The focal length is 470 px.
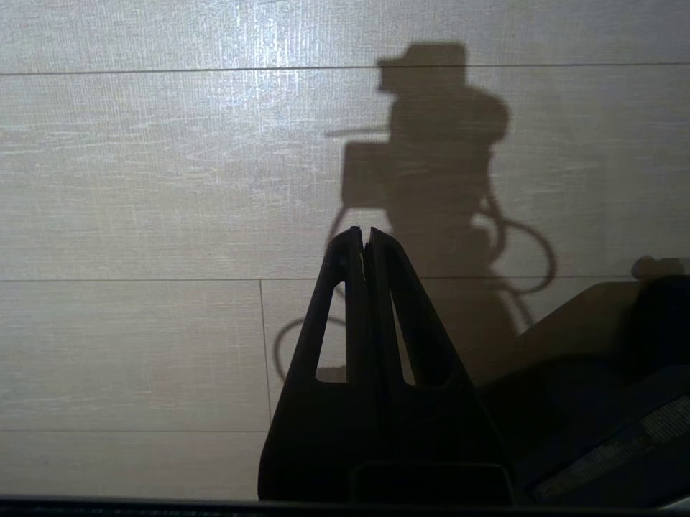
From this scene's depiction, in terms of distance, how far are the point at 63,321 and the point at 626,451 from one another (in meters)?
0.510

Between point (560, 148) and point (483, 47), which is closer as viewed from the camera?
point (483, 47)

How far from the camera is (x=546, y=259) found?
46.6 centimetres

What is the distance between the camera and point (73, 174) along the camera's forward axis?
0.419 m

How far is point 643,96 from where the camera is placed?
41.1cm

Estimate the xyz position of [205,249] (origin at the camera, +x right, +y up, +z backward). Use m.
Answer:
(-0.136, 0.009, -0.451)

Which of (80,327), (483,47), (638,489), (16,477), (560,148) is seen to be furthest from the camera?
(16,477)

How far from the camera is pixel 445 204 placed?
441mm

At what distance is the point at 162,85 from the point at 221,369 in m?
0.293

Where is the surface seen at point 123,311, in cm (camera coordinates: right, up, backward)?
(-23.2, -5.6, -47.4)

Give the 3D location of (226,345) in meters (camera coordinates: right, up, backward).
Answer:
(-0.127, -0.092, -0.492)

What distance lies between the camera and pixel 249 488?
1.875ft

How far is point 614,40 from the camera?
39.3 centimetres

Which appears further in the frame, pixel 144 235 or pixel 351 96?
pixel 144 235

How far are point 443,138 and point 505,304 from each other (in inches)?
7.19

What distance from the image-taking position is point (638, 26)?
389mm

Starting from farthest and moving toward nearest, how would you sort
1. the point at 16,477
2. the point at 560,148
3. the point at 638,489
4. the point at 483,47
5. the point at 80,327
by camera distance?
the point at 16,477, the point at 80,327, the point at 560,148, the point at 483,47, the point at 638,489

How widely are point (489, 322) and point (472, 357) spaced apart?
45 mm

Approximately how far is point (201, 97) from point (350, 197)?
15.7 cm

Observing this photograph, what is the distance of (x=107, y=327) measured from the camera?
48.2 cm

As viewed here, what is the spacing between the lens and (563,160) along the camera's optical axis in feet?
1.410

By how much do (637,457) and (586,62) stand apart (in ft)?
1.003

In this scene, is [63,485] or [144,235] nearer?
[144,235]
